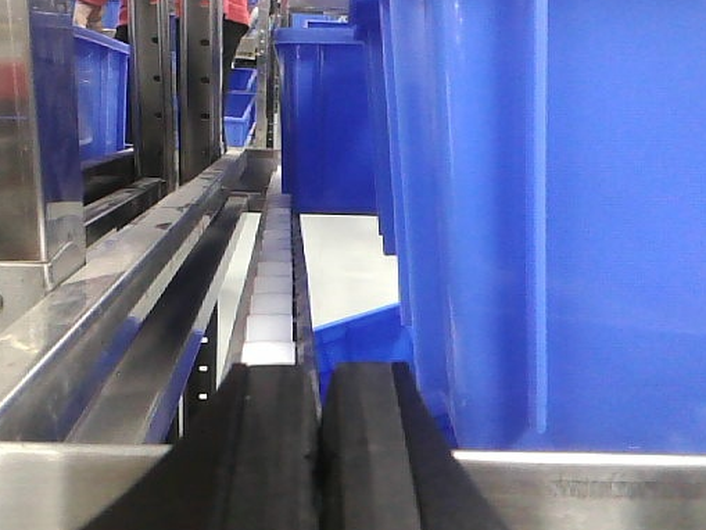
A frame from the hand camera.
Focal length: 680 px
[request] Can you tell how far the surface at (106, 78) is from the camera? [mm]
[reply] 801
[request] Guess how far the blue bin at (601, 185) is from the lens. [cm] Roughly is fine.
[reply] 19
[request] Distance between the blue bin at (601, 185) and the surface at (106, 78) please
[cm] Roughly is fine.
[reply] 74
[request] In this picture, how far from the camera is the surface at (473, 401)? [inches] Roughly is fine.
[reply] 9
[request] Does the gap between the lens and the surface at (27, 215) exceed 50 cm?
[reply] no
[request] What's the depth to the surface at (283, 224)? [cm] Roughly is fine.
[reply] 52
